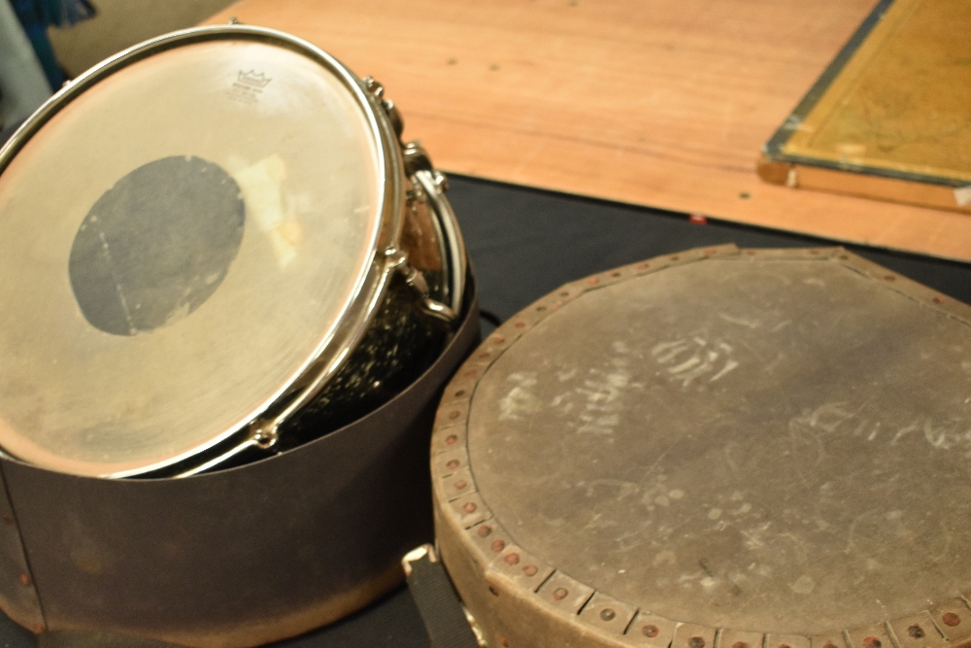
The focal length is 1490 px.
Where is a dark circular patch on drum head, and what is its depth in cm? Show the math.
Location: (155, 244)
Edges: (85, 318), (225, 172)
Size in pixels = √((225 - 85)² + (318 - 172)²) = 202 px
Physical size ≈ 14.0 cm
Depth = focal length · physical size / size in pixels = 1490 · 14.0 / 202 = 103.3 cm
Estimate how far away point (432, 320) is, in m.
1.043
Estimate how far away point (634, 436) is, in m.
0.955
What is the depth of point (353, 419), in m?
1.014
